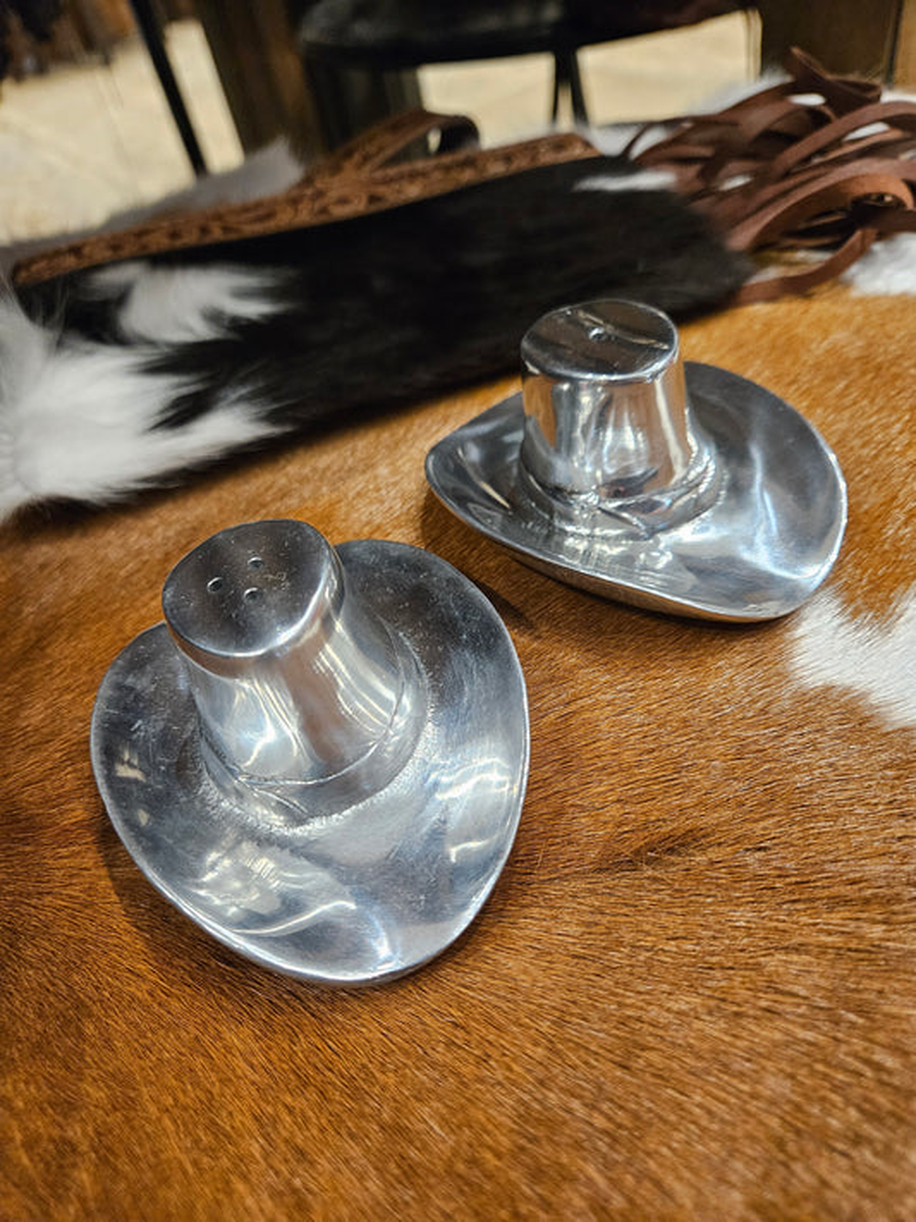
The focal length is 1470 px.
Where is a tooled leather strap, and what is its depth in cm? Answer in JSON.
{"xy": [322, 193], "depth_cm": 45.1}
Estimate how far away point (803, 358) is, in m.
0.37
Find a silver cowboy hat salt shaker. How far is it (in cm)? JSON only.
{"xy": [318, 751], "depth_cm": 29.2}
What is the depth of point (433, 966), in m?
0.29
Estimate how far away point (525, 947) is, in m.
0.29
